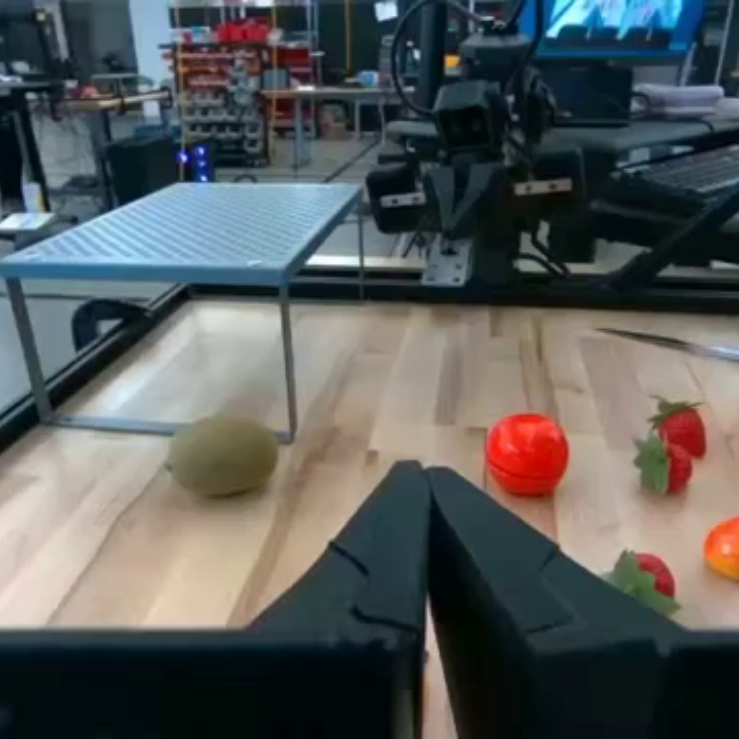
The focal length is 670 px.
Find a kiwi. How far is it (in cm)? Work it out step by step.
Pixel: (222, 460)
Opposite edges: (169, 456), (276, 456)
Size in pixels = 276 - 169 = 107 px
Real size ≈ 6.3 cm
Distance = focal length · real size / size in pixels = 670 · 6.3 / 107 = 39.4 cm
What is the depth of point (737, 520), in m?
0.324
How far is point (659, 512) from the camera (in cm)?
36.2
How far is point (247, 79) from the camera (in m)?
3.691
